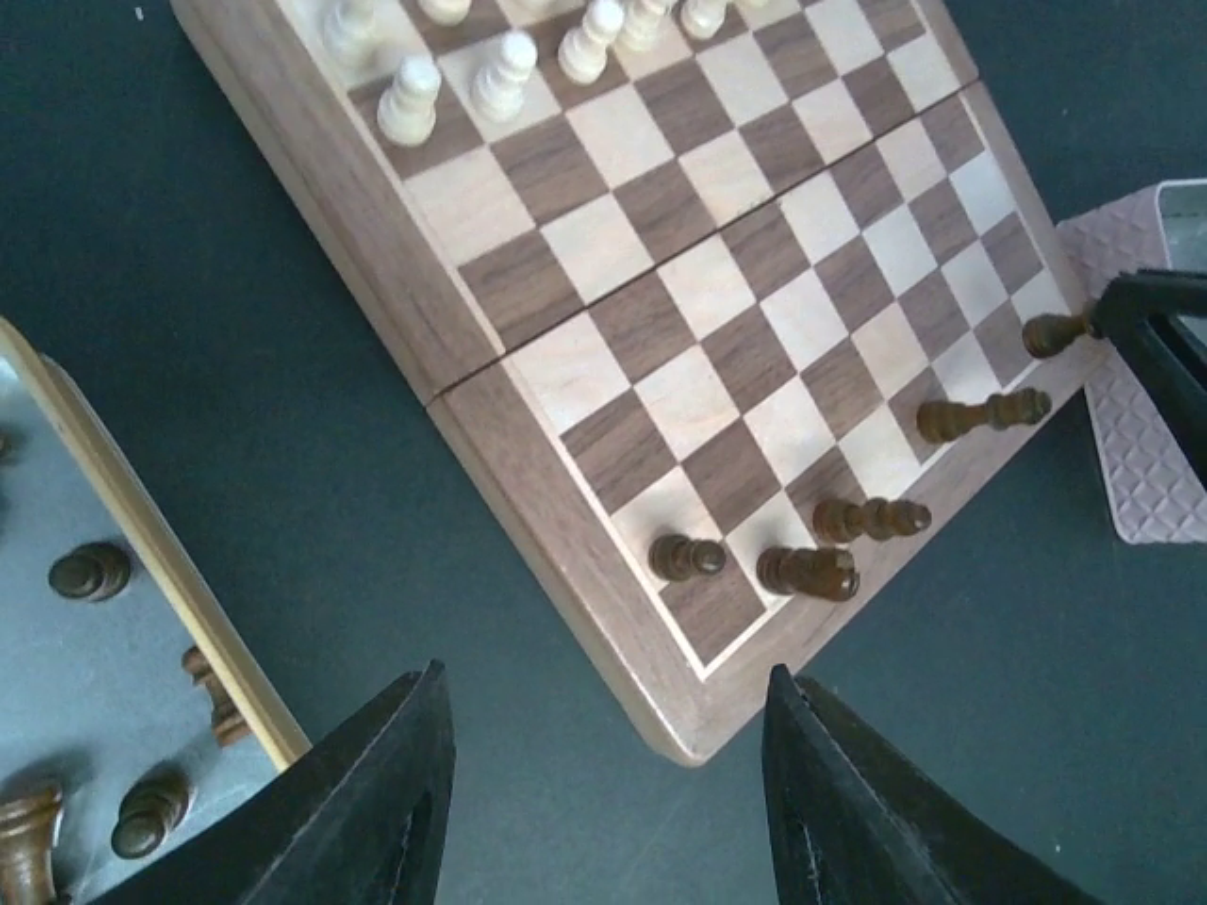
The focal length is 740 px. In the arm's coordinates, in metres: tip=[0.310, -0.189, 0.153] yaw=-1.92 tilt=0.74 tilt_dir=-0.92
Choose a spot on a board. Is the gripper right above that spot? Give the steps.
Board: pixel (672, 300)
Where the gripper would land: (403, 631)
Gap right in the image: about 0.079 m
Gap up in the image: about 0.108 m
Image right, in the arm's axes = (cos(yaw), sin(yaw)) = (cos(-1.92), sin(-1.92)) = (-0.342, -0.940)
Image up, in the arm's axes = (-sin(yaw), cos(yaw)) = (0.940, -0.342)
Move = gap right * image right + gap up * image up = 0.079 * (-0.342, -0.940) + 0.108 * (0.940, -0.342) = (0.075, -0.111) m
Target = tip + move = (0.310, -0.189) + (0.075, -0.111) = (0.385, -0.300) m
Length of the move = sqrt(0.075^2 + (-0.111)^2) = 0.134 m
Lined up (within 0.02 m)? 0.134 >= 0.02, so no
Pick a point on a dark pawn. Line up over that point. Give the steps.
Dark pawn: pixel (681, 557)
Where the gripper would land: (403, 631)
Gap right in the image: about 0.074 m
Gap up in the image: about 0.023 m
Image right, in the arm's axes = (cos(yaw), sin(yaw)) = (cos(-1.92), sin(-1.92)) = (-0.342, -0.940)
Image up, in the arm's axes = (-sin(yaw), cos(yaw)) = (0.940, -0.342)
Move = gap right * image right + gap up * image up = 0.074 * (-0.342, -0.940) + 0.023 * (0.940, -0.342) = (-0.004, -0.077) m
Target = tip + move = (0.310, -0.189) + (-0.004, -0.077) = (0.306, -0.266) m
Length of the move = sqrt((-0.004)^2 + (-0.077)^2) = 0.077 m
Lined up before the move (within 0.02 m)? 0.077 >= 0.02, so no
